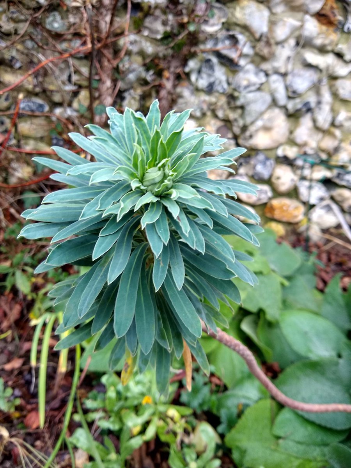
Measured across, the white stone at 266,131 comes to seven centimetres.
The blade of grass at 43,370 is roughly one centimetre across.
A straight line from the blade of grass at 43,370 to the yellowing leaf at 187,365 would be twenty-four centimetres long.
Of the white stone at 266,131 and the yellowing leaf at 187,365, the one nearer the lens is the yellowing leaf.
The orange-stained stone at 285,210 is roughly five centimetres across.
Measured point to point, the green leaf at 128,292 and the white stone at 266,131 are fifty-four centimetres apart.
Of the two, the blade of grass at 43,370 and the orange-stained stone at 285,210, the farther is the orange-stained stone.
